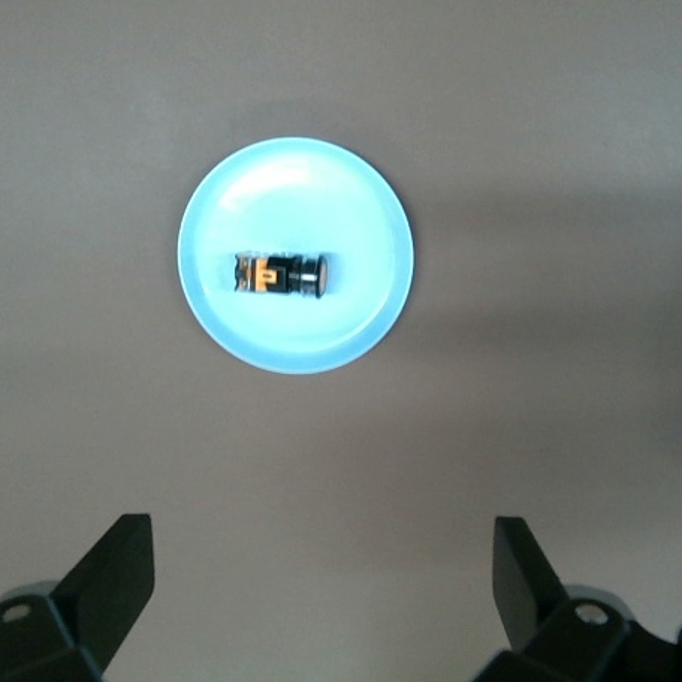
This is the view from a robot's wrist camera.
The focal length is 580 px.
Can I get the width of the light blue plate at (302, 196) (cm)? 18 centimetres
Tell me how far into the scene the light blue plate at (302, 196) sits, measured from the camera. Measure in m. 0.46 metres
